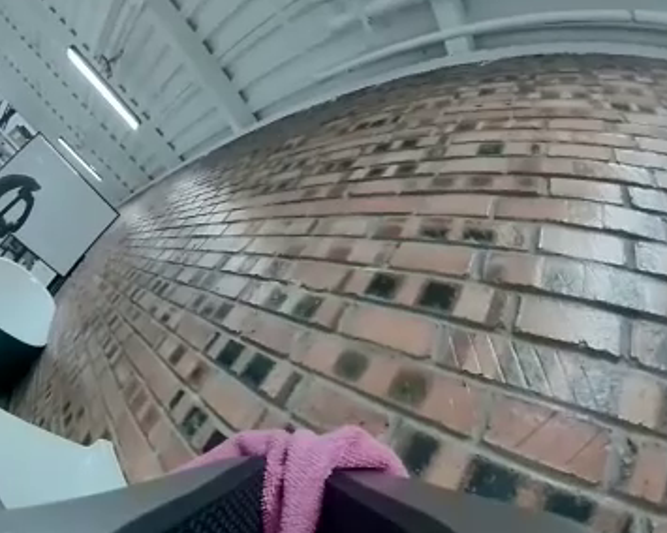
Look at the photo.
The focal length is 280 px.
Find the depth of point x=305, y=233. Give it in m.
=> ~0.579 metres
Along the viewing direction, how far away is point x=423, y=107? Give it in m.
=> ~0.805 metres
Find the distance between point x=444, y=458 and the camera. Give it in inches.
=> ~8.4 inches
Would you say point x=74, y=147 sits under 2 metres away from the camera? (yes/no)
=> No
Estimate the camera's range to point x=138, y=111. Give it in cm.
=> ~284.8 centimetres
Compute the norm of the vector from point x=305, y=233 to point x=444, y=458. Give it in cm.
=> ~46.4 centimetres
